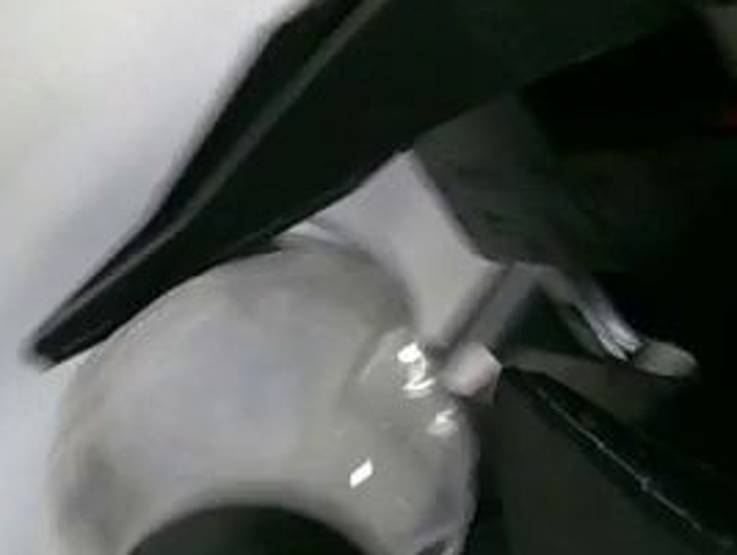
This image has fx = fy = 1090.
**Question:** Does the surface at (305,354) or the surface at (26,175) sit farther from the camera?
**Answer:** surface at (26,175)

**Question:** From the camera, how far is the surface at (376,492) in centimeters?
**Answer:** 12.9

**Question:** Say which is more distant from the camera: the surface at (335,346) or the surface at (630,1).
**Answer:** surface at (335,346)

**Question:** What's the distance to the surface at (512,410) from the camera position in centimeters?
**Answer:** 14.3

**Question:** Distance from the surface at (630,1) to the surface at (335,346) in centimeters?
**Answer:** 5.5

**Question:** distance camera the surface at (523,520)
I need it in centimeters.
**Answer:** 13.9

